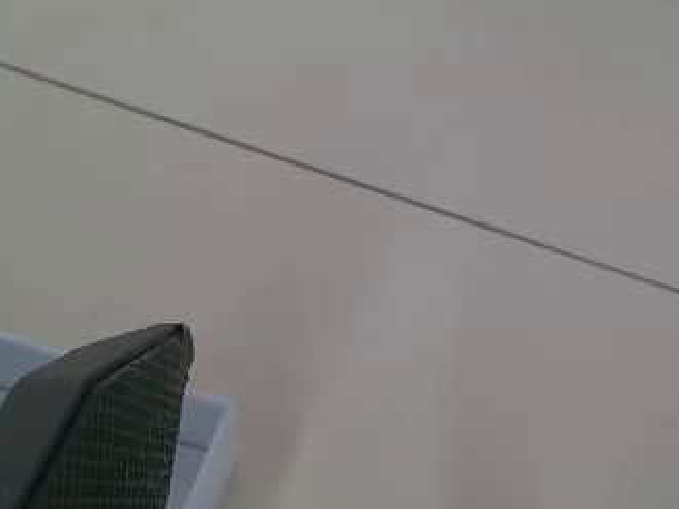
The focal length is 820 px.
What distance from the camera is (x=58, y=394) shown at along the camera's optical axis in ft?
0.24

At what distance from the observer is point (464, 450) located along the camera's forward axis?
8.16 inches

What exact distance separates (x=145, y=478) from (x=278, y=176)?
0.19 m

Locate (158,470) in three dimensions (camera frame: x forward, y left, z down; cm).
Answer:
(9.0, 2.0, 2.4)

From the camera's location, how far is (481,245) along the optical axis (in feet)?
0.85

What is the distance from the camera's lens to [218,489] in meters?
0.19

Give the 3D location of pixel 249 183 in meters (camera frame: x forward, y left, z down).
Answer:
(0.269, 0.029, -0.023)

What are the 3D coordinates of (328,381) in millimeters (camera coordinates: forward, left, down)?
(219, 3, 34)

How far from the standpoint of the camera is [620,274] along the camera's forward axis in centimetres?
25.7

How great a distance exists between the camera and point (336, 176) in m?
0.28

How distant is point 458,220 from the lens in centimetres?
26.8

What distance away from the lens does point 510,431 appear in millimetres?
211

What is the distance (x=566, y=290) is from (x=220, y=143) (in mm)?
124

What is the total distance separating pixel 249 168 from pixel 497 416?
0.12 m

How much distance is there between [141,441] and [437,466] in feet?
0.43

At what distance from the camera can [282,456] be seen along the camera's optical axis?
7.93 inches

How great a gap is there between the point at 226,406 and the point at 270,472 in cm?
2.2

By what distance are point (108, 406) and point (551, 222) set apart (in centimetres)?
21.6
